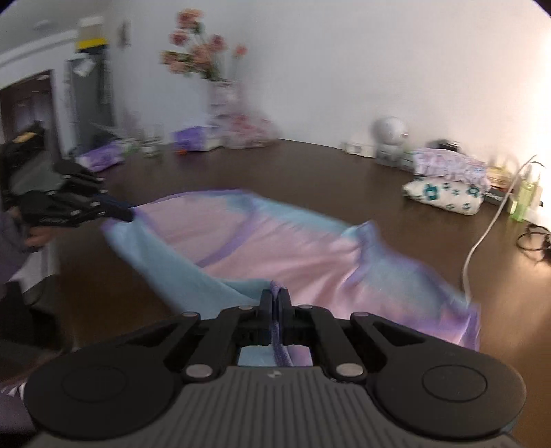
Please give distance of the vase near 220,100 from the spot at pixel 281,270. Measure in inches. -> 34.5 in
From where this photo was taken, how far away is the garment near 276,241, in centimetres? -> 31.9 cm
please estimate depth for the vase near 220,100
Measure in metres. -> 0.899 m
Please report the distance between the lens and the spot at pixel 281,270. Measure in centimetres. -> 27.1 cm
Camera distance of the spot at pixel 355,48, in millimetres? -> 574 mm
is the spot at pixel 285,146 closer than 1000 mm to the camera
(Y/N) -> Y
